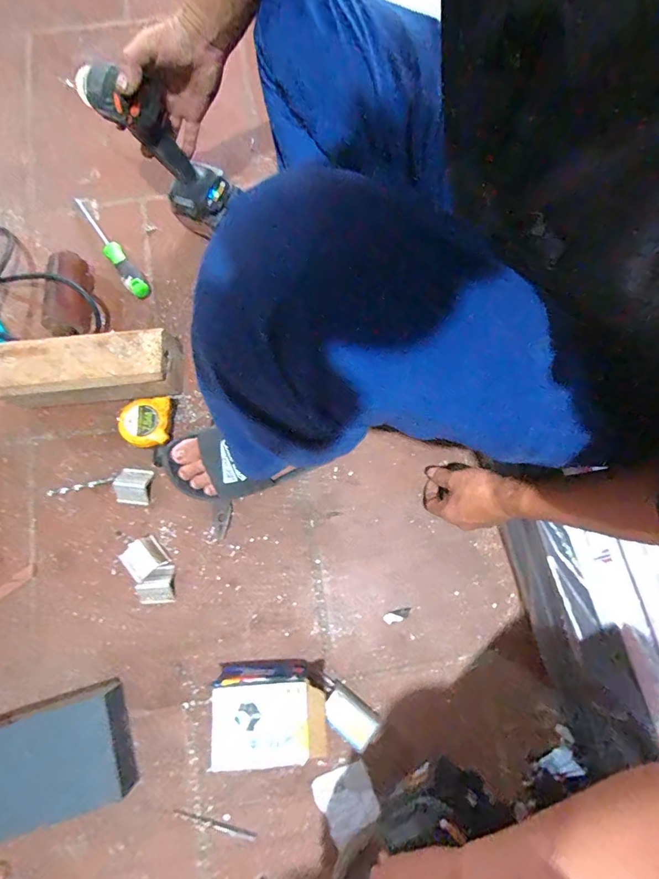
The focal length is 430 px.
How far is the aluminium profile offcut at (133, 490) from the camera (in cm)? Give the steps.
Endpoints: (111, 486), (151, 486)
True span: about 5.8 cm
Span in pixels = 151 - 111 = 40 px
Depth = focal length * true span / span in pixels = 430 * 5.8 / 40 = 62.4 cm
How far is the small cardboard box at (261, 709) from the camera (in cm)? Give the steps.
Endpoints: (210, 721), (326, 721)
True span: about 14.7 cm
Span in pixels = 326 - 210 = 116 px
Depth = focal length * true span / span in pixels = 430 * 14.7 / 116 = 54.5 cm
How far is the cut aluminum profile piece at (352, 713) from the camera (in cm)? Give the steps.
Endpoints: (327, 697), (373, 739)
True span: about 8.2 cm
Span in pixels = sqrt((373 - 327)^2 + (739 - 697)^2) = 62 px
Depth = focal length * true span / span in pixels = 430 * 8.2 / 62 = 56.9 cm
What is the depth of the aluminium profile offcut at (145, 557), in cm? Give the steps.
Endpoints: (125, 569), (161, 546)
True span: about 6.0 cm
Span in pixels = sqrt((161 - 125)^2 + (569 - 546)^2) = 43 px
Depth = focal length * true span / span in pixels = 430 * 6.0 / 43 = 60.0 cm
